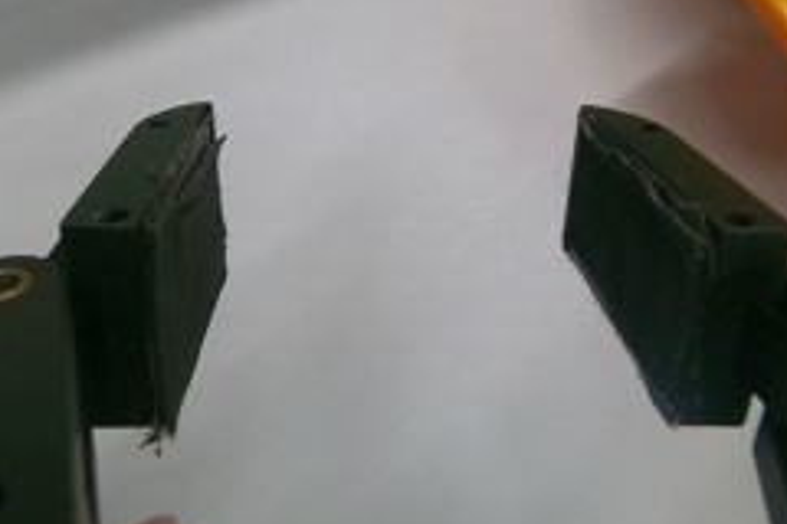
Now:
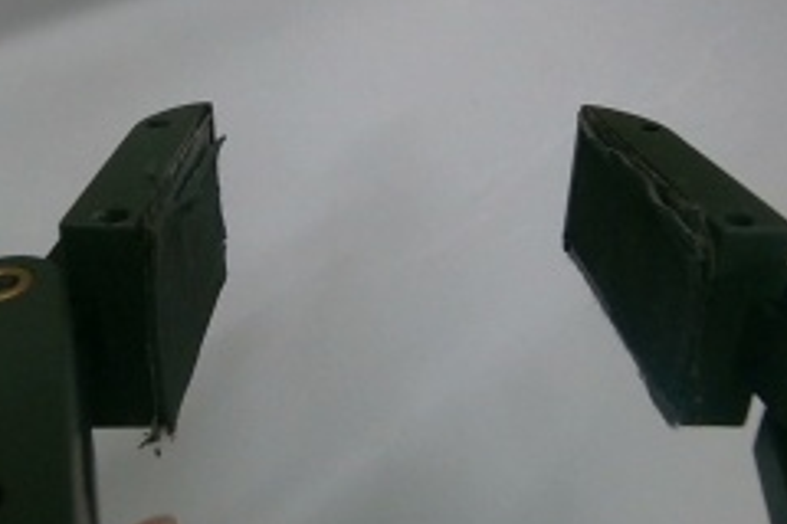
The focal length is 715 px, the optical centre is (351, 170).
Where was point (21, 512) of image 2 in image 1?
on the gripper
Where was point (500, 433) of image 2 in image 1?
[473, 471]
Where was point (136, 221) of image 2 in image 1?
on the gripper
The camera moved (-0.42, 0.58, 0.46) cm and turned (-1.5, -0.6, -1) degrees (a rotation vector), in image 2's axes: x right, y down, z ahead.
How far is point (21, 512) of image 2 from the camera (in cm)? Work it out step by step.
In image 1: it moves with the camera, so can't triangulate
Depth by eye ≈ 4.9 cm
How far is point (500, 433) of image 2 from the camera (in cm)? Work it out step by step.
In image 1: (473, 471)
Lens distortion: small
Corrected for the turn = (473, 471) rotated by (1.5, 0.6, 1) degrees = (474, 452)
Parallax in x = 474 - 500 = -26 px
Pixels from centre = 474 - 351 = 123 px
Depth = (focal length · move right - pixels from centre · move ahead) / parallax = (715 · (-0.42) - 123 · 0.46) / (-26) = (-300.3 - 56.58) / (-26) = -356.88 / (-26) = 13.7 cm
